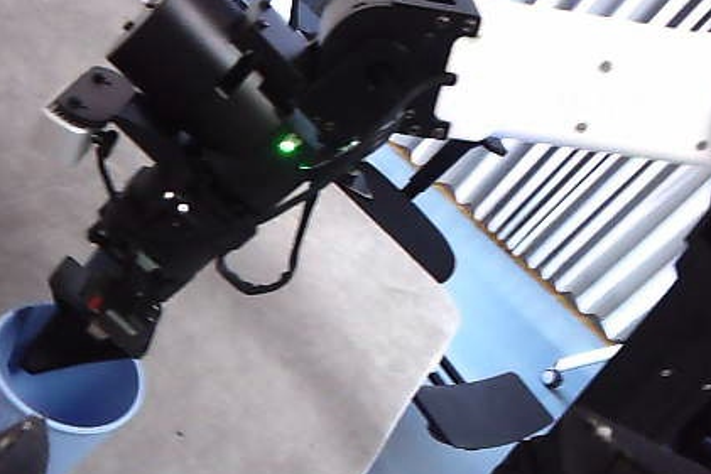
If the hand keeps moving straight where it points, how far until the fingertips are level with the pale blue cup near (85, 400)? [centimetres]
27.1
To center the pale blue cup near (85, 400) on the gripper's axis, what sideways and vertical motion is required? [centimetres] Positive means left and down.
(12.6, 14.4)
